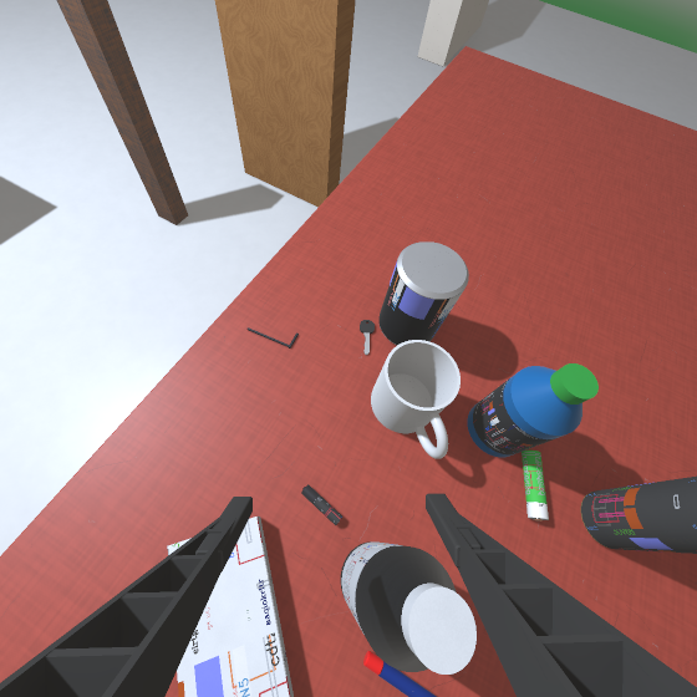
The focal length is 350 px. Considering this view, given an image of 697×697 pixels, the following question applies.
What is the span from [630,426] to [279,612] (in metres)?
0.427

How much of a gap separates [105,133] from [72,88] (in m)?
0.429

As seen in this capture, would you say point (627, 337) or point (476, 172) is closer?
point (627, 337)

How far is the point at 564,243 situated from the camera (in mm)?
545

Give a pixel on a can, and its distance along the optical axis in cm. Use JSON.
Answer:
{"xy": [422, 291], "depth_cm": 33.1}

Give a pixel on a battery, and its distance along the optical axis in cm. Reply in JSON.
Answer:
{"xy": [321, 504], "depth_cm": 32.5}

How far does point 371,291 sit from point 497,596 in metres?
0.402

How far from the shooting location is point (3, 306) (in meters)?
1.164

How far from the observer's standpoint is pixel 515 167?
62.7 cm

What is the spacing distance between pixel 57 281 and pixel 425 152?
132.4cm

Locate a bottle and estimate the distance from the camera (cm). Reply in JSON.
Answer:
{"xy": [423, 612], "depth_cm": 15.1}

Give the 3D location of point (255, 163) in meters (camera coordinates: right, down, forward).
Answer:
(-0.407, -0.811, 1.521)

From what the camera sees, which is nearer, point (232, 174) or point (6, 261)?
point (6, 261)

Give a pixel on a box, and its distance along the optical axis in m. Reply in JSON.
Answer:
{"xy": [238, 630], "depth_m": 0.266}

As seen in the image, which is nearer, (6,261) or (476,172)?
(476,172)

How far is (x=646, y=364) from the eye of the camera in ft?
1.483

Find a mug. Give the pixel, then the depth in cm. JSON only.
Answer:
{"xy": [420, 386], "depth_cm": 39.9}

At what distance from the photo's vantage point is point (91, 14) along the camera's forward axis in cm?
84.1

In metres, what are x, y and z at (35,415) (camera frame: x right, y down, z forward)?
(-0.917, 0.195, 1.014)

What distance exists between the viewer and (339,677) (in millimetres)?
277

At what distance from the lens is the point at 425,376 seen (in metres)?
0.388

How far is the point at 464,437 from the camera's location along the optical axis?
0.380 meters

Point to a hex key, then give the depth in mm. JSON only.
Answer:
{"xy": [275, 339], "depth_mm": 411}
